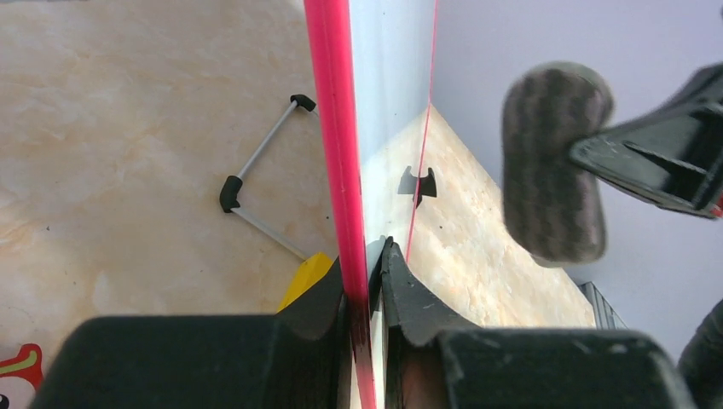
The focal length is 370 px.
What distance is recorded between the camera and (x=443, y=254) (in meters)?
0.404

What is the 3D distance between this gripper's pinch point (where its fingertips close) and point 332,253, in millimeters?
143

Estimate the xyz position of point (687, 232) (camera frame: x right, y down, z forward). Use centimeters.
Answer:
(54.5, 4.7, 62.0)

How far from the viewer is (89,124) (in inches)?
8.07

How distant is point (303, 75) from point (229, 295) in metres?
0.245

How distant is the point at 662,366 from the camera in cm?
3.3

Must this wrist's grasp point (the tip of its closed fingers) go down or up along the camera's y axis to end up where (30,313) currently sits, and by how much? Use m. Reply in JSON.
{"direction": "down", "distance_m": 0.026}

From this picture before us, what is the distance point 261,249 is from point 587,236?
224 mm

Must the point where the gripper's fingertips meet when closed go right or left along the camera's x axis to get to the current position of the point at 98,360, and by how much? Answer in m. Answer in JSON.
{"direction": "left", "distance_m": 0.024}

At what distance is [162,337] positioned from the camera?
34 mm

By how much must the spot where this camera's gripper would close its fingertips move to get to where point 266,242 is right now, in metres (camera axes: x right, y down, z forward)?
(-0.069, 0.006, 0.101)

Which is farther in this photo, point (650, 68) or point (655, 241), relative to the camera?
point (655, 241)

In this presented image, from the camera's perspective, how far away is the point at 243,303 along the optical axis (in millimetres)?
218

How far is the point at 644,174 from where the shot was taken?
238mm

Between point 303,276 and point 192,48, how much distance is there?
0.659ft

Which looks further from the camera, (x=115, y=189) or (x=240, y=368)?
(x=115, y=189)

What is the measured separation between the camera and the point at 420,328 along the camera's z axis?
0.076 meters

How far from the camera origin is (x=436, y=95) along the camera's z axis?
65.9 centimetres

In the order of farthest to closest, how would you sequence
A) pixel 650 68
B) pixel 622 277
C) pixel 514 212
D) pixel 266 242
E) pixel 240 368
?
pixel 622 277 → pixel 650 68 → pixel 514 212 → pixel 266 242 → pixel 240 368

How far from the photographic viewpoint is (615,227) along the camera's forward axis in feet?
2.160

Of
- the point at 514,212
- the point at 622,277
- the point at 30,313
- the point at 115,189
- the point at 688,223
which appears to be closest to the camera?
the point at 30,313

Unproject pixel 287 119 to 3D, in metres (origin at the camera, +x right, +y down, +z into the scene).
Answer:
(-0.071, -0.075, 0.325)

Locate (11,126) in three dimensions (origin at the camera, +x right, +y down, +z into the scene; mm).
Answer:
(-175, -38, 180)

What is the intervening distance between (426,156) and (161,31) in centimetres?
32.9

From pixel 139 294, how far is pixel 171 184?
6.9 centimetres

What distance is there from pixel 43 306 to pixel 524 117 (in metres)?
0.290

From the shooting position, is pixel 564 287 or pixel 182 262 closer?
pixel 182 262
